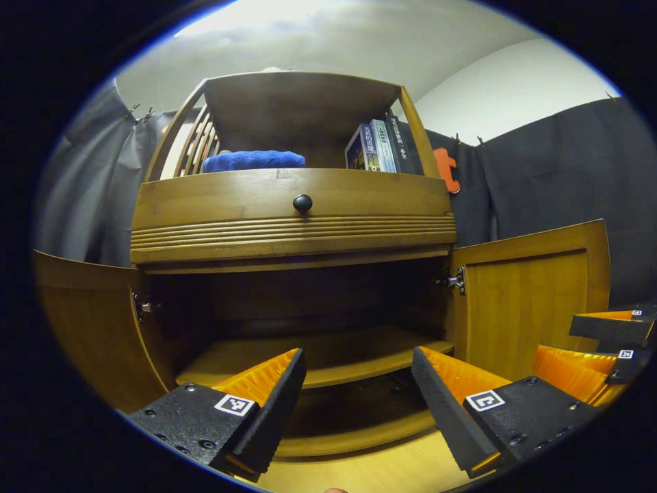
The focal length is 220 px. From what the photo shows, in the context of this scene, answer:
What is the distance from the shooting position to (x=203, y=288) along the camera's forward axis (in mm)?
536

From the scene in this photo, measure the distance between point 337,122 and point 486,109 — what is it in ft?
4.148

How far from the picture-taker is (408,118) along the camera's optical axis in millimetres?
465

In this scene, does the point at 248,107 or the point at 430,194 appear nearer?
the point at 430,194

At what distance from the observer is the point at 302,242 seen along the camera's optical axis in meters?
0.294

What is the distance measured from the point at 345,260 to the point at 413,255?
4.62 inches

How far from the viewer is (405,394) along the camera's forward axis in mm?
534

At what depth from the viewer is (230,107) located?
0.516 metres

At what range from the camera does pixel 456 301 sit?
33.6 cm

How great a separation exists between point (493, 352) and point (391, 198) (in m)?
0.348

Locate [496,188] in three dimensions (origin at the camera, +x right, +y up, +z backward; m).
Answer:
(0.938, 0.388, -0.935)

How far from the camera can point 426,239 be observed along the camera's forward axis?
0.335 metres

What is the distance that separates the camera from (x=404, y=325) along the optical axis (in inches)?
20.20

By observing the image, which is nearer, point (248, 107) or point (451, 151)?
point (248, 107)

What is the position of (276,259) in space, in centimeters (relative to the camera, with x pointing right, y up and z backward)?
(-7.2, -2.0, -29.3)

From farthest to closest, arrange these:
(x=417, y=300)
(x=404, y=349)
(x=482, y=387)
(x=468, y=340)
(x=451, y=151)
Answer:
(x=451, y=151) → (x=417, y=300) → (x=404, y=349) → (x=468, y=340) → (x=482, y=387)

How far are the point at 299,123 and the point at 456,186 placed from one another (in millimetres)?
891
